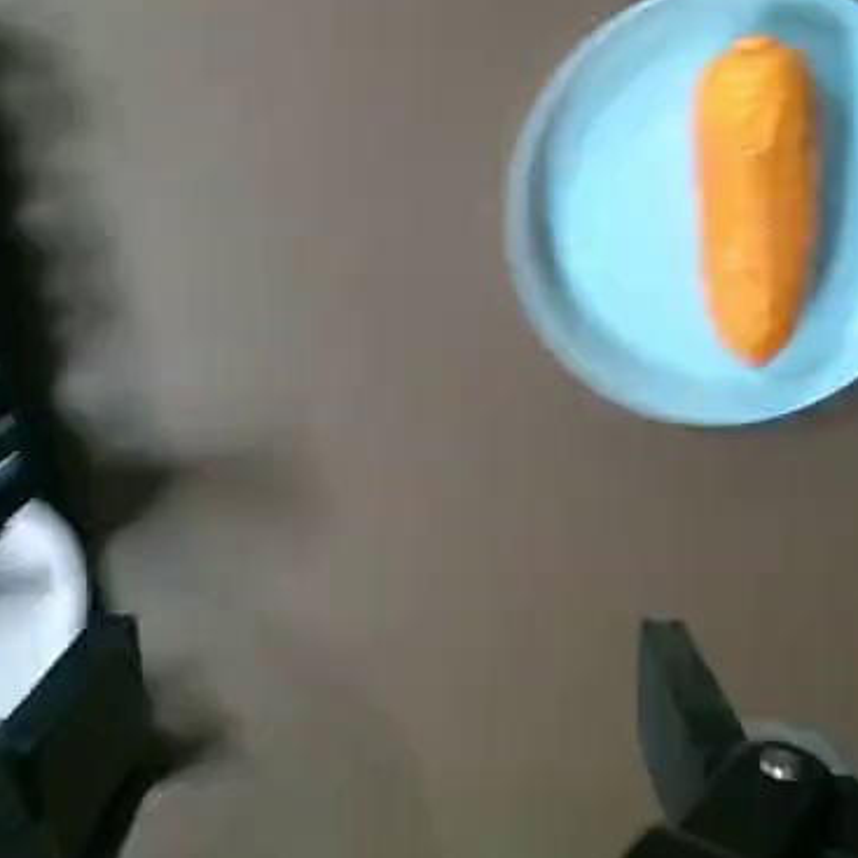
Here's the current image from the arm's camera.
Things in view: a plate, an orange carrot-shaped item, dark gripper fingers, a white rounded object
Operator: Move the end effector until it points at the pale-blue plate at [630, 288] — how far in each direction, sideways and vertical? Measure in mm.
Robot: 88 to the right and 38 up
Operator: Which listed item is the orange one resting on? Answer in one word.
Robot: Plate
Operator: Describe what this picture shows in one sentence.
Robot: A robot gripper's dark fingers frame a brownish-grey surface, with an orange carrot-shaped item on a light blue plate at the upper right and part of a white rounded object at the left edge.
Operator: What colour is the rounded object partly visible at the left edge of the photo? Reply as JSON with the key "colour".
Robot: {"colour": "white"}
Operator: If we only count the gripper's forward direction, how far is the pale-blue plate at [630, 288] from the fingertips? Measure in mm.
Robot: 245
